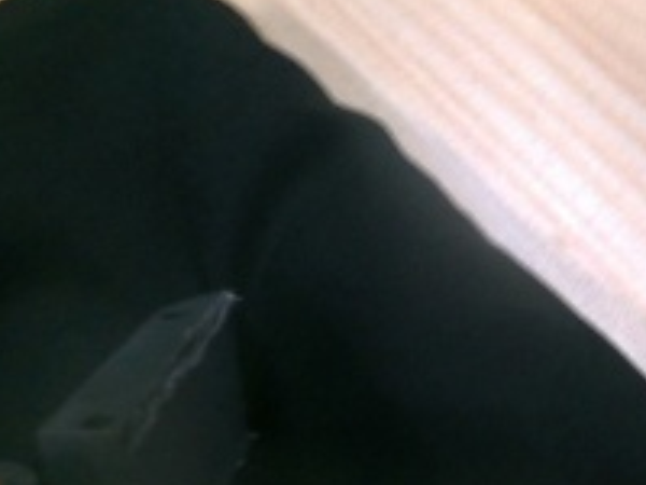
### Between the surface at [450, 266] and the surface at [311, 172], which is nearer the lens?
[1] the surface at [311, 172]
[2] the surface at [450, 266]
2

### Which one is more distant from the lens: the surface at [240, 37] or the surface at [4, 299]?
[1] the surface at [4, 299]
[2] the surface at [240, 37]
2

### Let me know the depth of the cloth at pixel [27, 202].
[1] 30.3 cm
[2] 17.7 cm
2

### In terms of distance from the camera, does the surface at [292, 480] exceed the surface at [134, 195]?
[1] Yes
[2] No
2

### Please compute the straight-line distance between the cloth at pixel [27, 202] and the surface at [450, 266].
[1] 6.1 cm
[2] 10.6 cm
2

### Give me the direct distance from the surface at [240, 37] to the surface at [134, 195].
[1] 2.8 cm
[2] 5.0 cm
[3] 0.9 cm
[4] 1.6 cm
2

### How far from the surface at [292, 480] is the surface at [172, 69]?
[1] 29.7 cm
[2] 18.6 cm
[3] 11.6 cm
3

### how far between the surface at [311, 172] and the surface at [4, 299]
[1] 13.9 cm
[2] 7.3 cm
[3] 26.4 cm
2

